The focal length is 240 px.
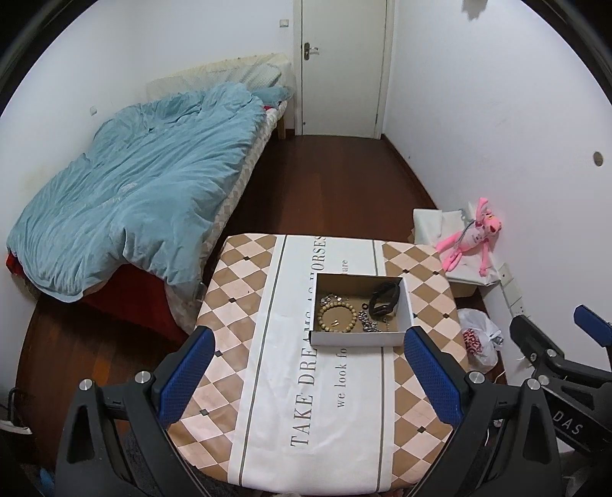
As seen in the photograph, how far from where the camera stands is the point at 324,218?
137.1 cm

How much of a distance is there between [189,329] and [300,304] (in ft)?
1.165

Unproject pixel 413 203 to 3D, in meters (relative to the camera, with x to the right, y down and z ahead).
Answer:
(0.753, -0.401, 1.516)

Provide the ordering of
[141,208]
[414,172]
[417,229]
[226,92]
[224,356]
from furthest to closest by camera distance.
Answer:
1. [414,172]
2. [226,92]
3. [417,229]
4. [141,208]
5. [224,356]

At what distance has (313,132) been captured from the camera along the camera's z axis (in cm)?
228.1

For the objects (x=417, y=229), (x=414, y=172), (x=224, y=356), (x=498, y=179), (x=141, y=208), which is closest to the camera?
(x=224, y=356)

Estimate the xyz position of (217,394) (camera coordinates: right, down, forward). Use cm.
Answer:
(-16.1, 24.3, 35.0)

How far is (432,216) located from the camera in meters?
1.050

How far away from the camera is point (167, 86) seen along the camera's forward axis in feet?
5.223

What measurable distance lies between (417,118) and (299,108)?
1219 mm

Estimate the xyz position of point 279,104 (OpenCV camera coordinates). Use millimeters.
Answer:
(-227, -1270, 1614)

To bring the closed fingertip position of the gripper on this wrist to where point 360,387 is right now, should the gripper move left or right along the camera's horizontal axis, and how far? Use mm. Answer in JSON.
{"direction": "right", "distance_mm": 95}

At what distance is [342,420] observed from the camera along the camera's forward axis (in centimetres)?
32.7

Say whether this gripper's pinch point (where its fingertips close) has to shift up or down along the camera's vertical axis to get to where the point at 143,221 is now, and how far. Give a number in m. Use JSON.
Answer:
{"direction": "up", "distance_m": 0.119}

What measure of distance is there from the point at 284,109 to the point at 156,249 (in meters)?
1.761

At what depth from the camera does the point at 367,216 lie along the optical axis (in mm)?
1393

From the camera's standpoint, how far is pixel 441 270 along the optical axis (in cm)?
53.7

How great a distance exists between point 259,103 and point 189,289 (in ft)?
4.342

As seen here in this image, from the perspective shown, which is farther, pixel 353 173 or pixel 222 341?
pixel 353 173

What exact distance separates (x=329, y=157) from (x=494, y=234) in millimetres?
1539

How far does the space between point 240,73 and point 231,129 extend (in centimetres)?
141.3

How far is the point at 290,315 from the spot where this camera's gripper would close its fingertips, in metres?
0.344

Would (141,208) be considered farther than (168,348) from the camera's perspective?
No

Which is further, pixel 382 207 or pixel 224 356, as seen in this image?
pixel 382 207

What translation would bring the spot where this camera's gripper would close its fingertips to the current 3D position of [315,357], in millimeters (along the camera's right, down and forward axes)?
(15, 145, 276)

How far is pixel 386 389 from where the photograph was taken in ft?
1.181

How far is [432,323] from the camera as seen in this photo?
44.3 cm
